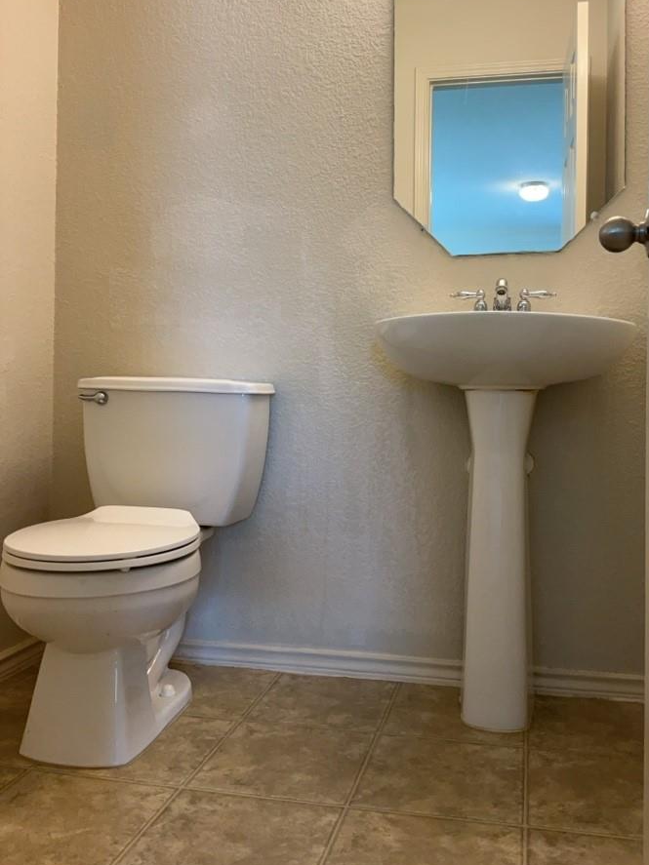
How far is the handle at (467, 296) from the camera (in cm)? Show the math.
Opposite edges: (452, 297), (485, 295)
Actual size ≈ 7.9 cm
Apparent size = √((485 - 452)² + (297 - 295)²) = 33 px
Focal length ≈ 780 px
Distance from the camera = focal length × actual size / apparent size = 780 × 7.9 / 33 = 186.7 cm
